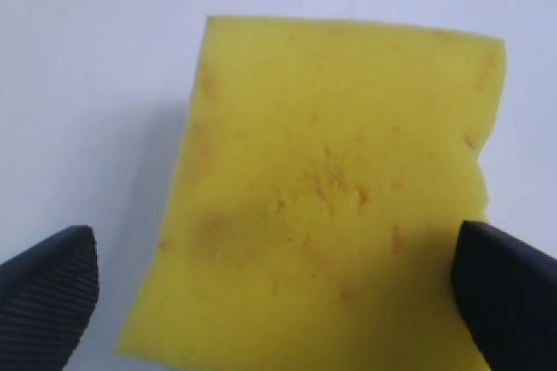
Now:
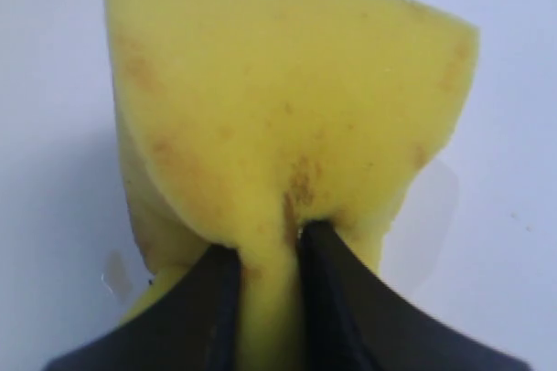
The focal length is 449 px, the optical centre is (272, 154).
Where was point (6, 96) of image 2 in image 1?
[112, 70]
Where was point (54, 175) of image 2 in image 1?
[153, 151]
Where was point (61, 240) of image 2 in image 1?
[156, 211]
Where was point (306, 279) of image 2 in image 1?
on the gripper
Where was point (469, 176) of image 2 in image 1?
[543, 215]
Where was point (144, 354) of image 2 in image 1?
on the gripper
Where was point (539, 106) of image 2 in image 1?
out of view
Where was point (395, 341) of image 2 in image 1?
on the gripper
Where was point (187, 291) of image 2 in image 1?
on the gripper
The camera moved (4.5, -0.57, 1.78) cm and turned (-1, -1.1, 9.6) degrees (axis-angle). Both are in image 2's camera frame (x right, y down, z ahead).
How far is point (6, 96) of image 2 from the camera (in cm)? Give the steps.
In image 1: (112, 70)
Lens distortion: small
Without the rotation = (112, 70) rotated by (1, 1.1, -9.6) degrees = (109, 90)
Shift in x = 109 - 6 = 103 px
Pixels from centre = 109 - 272 = -163 px
Depth = (focal length * move right - pixels from centre * move ahead) / shift = (449 * 4.5 - (-163) * 1.78) / 103 = (2020.5 - (-290.14)) / 103 = 2310.64 / 103 = 22.4 cm
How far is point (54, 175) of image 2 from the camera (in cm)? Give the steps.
In image 1: (153, 151)
Lens distortion: small
Without the rotation = (153, 151) rotated by (1, 1.1, -9.6) degrees = (163, 162)
Shift in x = 163 - 54 = 109 px
Pixels from centre = 163 - 272 = -109 px
Depth = (focal length * move right - pixels from centre * move ahead) / shift = (449 * 4.5 - (-109) * 1.78) / 109 = (2020.5 - (-194.02)) / 109 = 2214.52 / 109 = 20.3 cm
